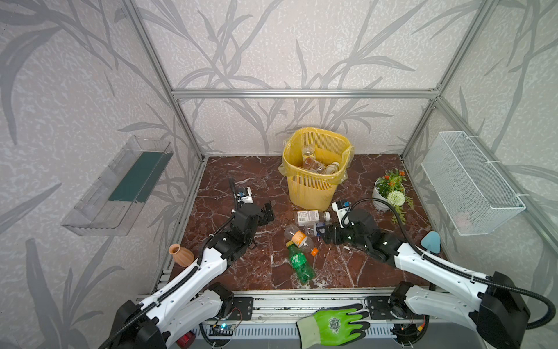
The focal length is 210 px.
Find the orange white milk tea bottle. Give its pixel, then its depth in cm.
(332, 169), 92.9 cm
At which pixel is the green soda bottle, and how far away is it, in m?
(306, 274), 0.773 m
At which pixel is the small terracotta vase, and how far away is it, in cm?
(180, 254), 76.8 cm
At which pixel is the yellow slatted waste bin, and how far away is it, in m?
(310, 189), 0.843 m
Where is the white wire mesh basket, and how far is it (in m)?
(472, 199), 0.789 m
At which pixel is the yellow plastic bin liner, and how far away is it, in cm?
(321, 152), 99.9 cm
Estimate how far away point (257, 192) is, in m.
1.078
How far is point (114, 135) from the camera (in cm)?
68.6
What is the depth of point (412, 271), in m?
0.536
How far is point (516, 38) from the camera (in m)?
0.652
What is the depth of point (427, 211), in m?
1.056
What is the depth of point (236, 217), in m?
0.586
